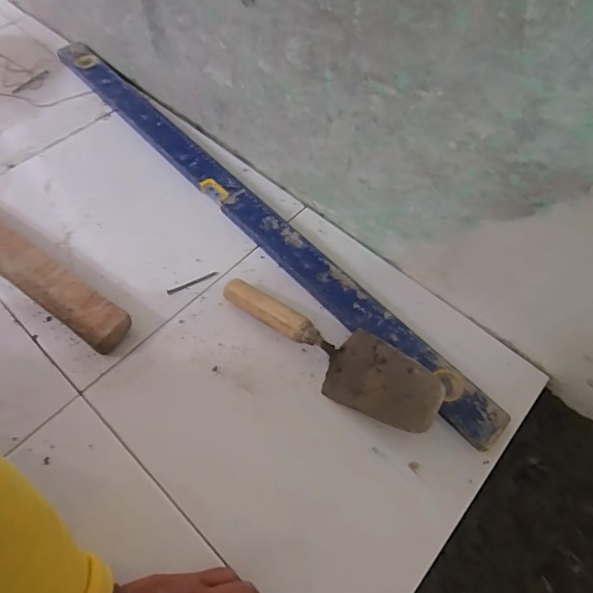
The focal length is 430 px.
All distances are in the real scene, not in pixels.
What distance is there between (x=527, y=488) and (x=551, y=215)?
0.326 m

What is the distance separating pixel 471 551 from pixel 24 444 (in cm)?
50.6

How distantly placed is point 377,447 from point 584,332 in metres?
0.249

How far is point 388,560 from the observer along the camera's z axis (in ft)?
1.372

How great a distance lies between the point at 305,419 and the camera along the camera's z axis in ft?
1.614

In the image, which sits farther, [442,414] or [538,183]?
[442,414]

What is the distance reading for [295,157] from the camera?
60.7 centimetres

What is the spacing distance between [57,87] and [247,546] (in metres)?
0.837

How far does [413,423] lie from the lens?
1.443ft

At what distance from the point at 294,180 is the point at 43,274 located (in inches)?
14.45

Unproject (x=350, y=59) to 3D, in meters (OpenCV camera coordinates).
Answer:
(0.055, -0.240, 0.433)

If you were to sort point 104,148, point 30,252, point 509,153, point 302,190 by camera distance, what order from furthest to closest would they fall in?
1. point 104,148
2. point 302,190
3. point 30,252
4. point 509,153

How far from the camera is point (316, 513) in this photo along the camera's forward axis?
44.6cm

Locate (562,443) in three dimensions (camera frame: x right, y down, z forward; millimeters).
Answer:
(327, 181, 525)

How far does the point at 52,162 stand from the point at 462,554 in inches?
31.74

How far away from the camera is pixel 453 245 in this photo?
1.604ft

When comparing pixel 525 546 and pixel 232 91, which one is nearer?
pixel 525 546

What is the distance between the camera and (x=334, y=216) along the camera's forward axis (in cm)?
63.2

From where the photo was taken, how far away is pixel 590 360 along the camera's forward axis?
1.519ft

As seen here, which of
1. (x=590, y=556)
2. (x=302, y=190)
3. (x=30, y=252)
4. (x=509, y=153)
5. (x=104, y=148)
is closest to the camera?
(x=509, y=153)

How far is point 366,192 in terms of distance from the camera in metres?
0.550

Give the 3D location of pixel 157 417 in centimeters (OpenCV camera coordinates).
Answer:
(-16.1, 14.0, 49.4)

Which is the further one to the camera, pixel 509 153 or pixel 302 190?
pixel 302 190
